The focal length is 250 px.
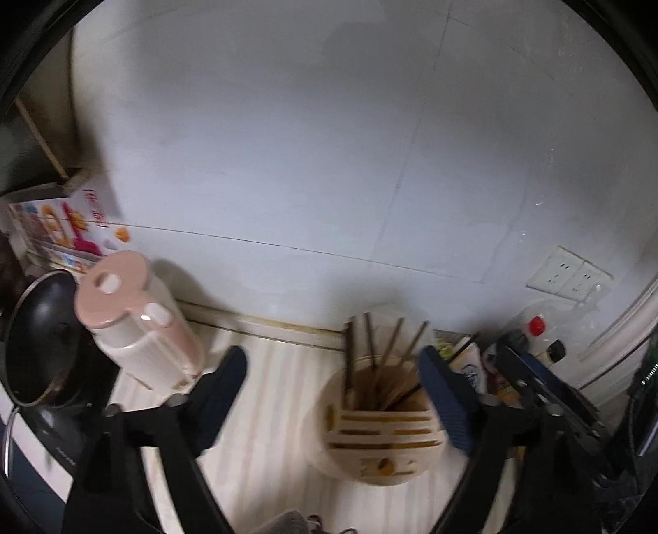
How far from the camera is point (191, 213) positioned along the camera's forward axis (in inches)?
11.84

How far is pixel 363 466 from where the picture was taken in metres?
0.184

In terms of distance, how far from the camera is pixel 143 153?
8.95 inches

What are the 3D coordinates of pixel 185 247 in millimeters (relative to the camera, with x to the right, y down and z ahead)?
(-231, -52, 349)

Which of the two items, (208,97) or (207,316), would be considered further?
(207,316)

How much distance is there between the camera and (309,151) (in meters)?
0.237

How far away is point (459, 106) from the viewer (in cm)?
17.7

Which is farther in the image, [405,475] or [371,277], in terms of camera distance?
[371,277]

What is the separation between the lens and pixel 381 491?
32.1cm

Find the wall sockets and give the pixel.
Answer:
(569,277)

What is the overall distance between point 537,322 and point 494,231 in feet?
0.652

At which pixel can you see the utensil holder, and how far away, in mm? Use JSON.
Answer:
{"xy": [381, 423], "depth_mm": 214}

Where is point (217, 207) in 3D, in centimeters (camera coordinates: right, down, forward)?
(-14.7, -9.4, 29.4)

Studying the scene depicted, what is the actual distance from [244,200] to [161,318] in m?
0.172

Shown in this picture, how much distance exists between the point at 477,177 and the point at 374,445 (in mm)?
304

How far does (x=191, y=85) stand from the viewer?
0.172 m

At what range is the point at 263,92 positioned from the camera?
0.613 ft

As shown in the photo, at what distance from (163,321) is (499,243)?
44.5cm

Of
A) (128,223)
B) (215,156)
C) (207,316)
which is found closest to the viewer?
(215,156)
